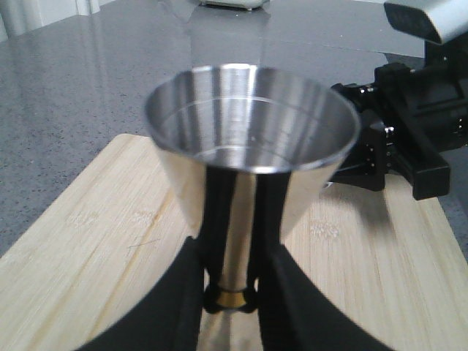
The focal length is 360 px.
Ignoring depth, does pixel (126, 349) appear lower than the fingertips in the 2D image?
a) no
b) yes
b
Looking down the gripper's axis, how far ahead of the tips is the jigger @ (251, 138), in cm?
1.0 cm
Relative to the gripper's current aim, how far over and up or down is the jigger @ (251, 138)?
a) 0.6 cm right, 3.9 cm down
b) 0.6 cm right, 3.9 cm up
b
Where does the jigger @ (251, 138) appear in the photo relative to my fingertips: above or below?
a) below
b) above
b
